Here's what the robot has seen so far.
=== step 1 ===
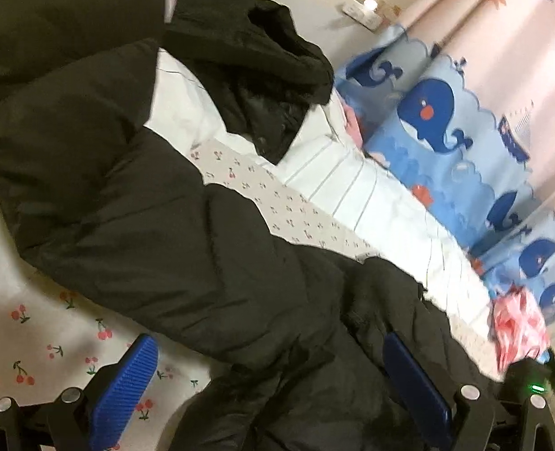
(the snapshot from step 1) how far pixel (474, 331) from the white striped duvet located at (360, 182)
53.8 centimeters

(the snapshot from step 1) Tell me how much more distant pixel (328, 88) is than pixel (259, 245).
35.8 centimeters

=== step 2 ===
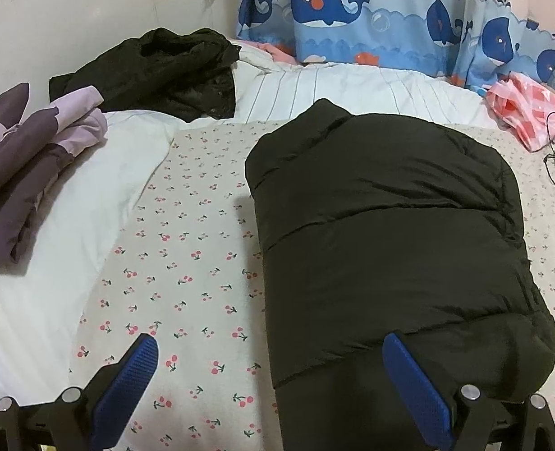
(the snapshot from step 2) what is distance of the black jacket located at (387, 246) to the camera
18.0 centimeters

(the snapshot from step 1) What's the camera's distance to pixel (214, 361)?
20.4 centimeters

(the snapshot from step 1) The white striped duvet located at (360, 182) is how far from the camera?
67.9 centimeters

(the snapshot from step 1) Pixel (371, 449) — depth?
15.8 centimeters

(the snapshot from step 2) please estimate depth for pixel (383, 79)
81.0 centimeters

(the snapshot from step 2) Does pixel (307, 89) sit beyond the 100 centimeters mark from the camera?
no

